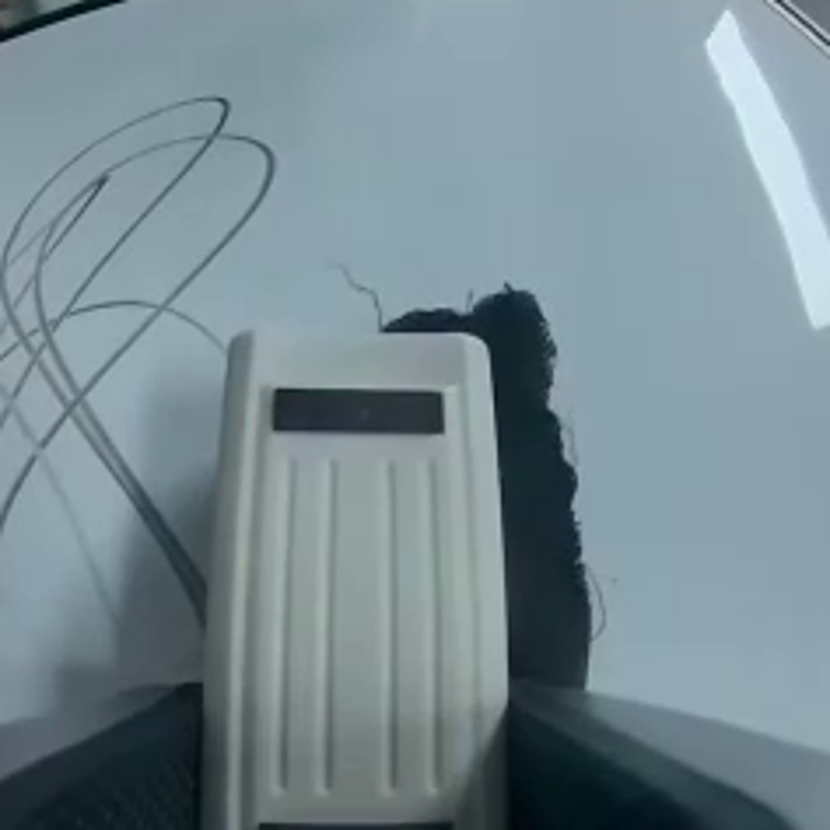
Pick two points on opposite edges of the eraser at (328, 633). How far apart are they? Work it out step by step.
Physical size ≈ 5.2 cm
Edges: (208, 633), (506, 633)
Apparent size = 506 − 208 = 298 px
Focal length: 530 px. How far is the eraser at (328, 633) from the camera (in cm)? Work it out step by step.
Depth = focal length × physical size ÷ apparent size = 530 × 5.2 ÷ 298 = 9.2 cm
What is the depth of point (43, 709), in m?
0.108
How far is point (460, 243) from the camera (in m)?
0.157
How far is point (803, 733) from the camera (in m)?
0.090
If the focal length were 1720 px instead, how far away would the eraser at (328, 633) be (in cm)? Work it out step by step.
Depth = focal length × physical size ÷ apparent size = 1720 × 5.2 ÷ 298 = 30.0 cm
